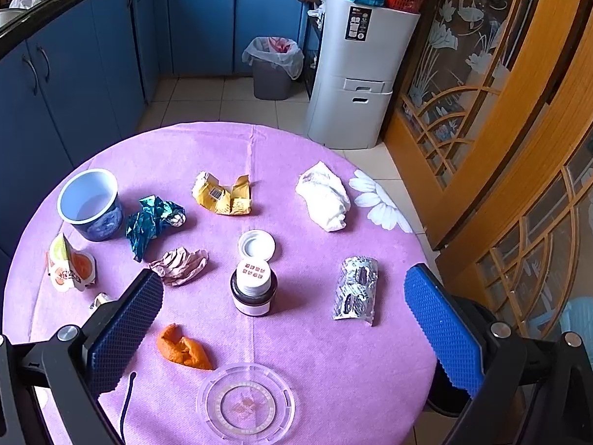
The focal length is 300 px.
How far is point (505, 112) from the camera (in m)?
0.643
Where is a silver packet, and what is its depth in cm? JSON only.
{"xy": [357, 289], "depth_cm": 28.6}
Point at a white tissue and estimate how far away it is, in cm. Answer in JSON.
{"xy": [325, 201], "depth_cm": 35.5}
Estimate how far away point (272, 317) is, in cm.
28.1
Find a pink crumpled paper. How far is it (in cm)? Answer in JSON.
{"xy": [181, 264], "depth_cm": 29.1}
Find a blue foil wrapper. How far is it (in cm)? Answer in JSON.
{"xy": [151, 223], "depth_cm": 31.7}
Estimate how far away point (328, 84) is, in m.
1.158
